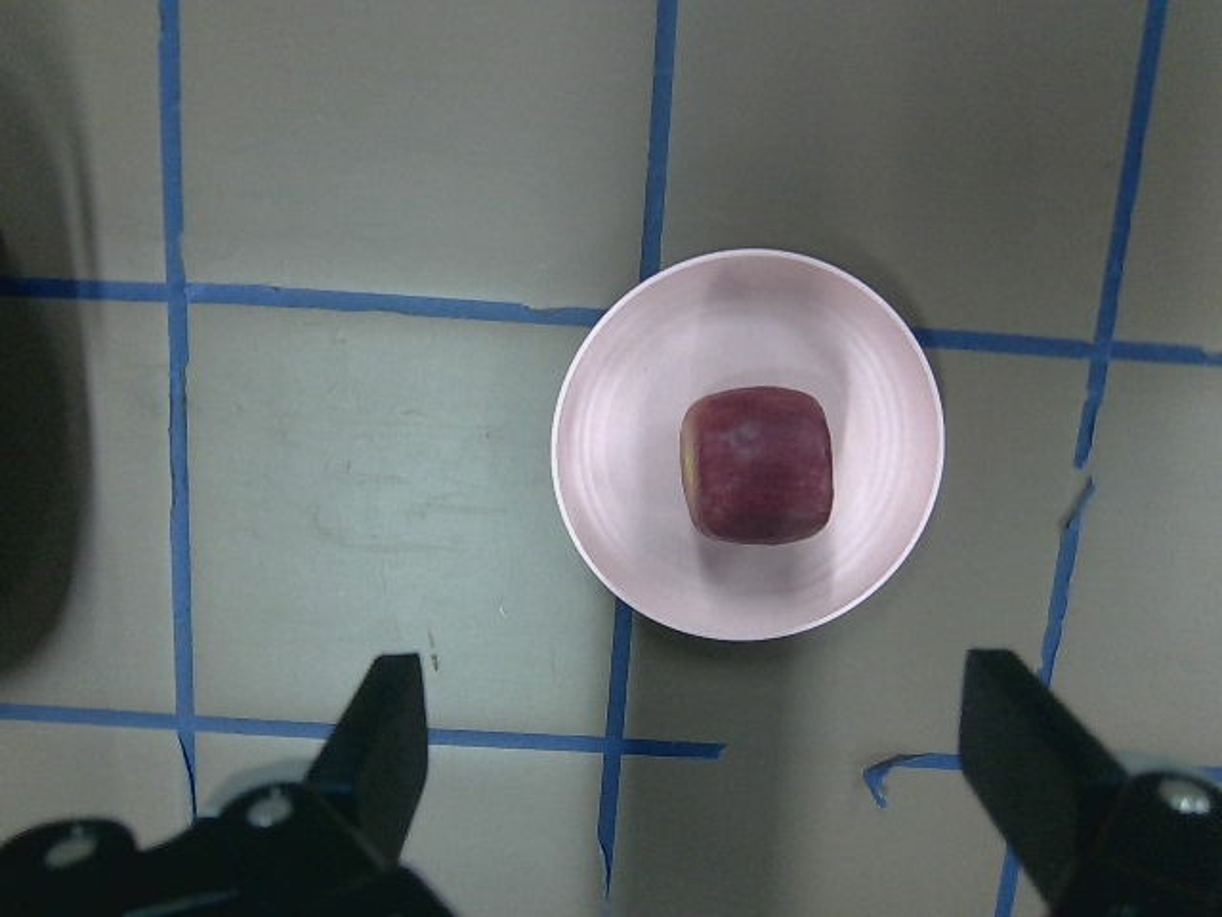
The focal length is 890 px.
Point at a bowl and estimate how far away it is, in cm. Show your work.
Position in the image: (749, 316)
Edges: (552, 444), (942, 444)
Apparent span = 942 − 552 = 390 px
Real span ≈ 19.4 cm
Distance from the camera = focal length × real span ÷ apparent span = 890 × 19.4 ÷ 390 = 44.3 cm
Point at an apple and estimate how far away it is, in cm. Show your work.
Position in the image: (753, 444)
Edges: (753, 388), (759, 543)
Apparent span = √((759 − 753)² + (543 − 388)²) = 155 px
Real span ≈ 7.0 cm
Distance from the camera = focal length × real span ÷ apparent span = 890 × 7.0 ÷ 155 = 40.2 cm
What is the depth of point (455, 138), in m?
0.44
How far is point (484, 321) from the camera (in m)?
0.46
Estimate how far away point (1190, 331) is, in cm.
46.4
